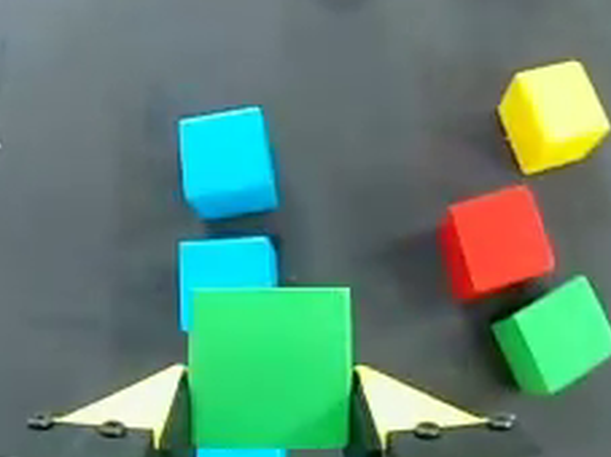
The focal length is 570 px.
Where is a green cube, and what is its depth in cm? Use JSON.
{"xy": [270, 350], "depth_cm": 10.3}
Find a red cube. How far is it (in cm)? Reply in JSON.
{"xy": [496, 243], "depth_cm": 17.8}
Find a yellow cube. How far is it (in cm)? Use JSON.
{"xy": [550, 108], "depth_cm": 19.1}
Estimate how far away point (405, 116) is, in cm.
23.0
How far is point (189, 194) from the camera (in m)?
0.199
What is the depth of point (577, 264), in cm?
19.9
